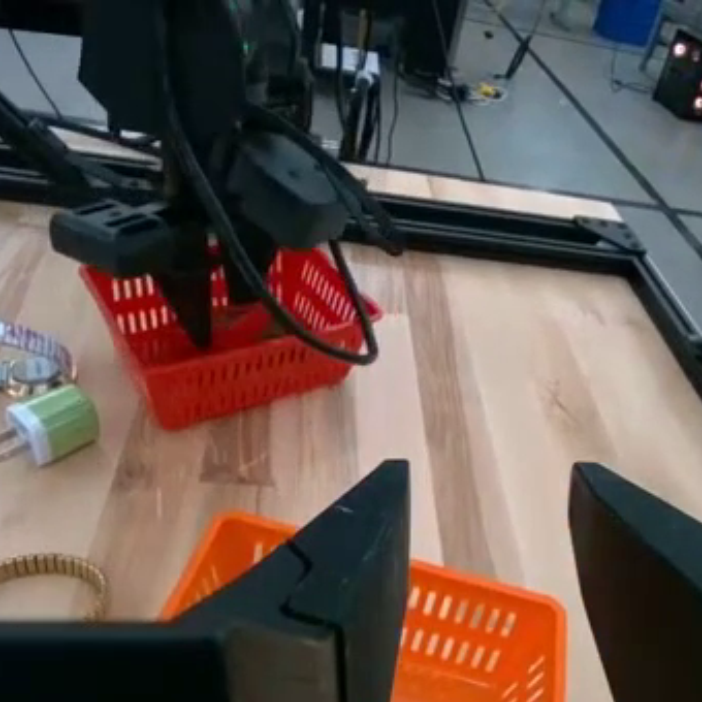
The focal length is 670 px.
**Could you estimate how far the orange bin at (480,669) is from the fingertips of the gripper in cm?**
22.5 cm.

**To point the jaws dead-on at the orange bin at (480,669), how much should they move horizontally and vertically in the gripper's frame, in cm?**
1.2 cm right, 17.5 cm down.

